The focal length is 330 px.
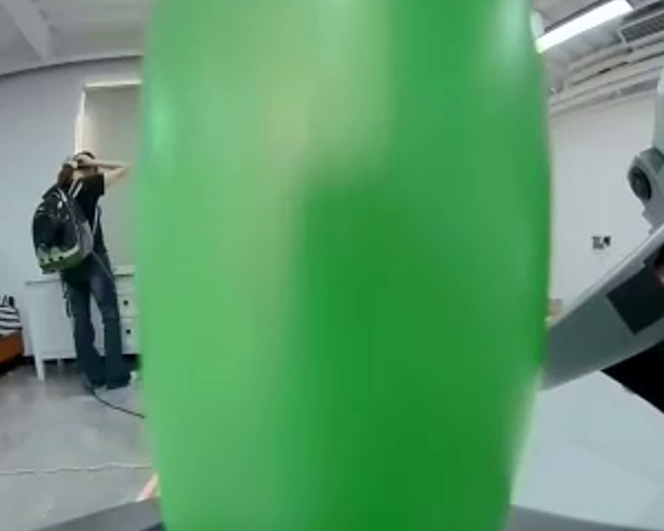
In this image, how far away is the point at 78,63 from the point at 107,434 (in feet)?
10.48

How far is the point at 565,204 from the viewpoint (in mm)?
3424

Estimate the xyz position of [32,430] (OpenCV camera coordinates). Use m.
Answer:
(-1.468, 0.753, 1.138)

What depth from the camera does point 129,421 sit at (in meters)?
1.36

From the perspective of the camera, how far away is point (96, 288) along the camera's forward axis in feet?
5.96

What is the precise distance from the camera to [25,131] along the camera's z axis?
2.24 meters

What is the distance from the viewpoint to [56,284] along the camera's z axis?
1.94 m

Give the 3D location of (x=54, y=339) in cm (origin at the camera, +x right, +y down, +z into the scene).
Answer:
(-200.2, 46.8, 191.9)

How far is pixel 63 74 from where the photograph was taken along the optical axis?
2370mm

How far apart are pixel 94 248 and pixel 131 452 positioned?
131.1 cm

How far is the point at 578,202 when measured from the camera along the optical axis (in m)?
3.27

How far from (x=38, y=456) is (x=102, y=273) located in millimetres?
1190

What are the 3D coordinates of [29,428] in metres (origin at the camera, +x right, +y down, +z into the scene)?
(-1.505, 0.755, 1.157)

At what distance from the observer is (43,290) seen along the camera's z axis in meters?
1.90

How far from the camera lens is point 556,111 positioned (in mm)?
3341
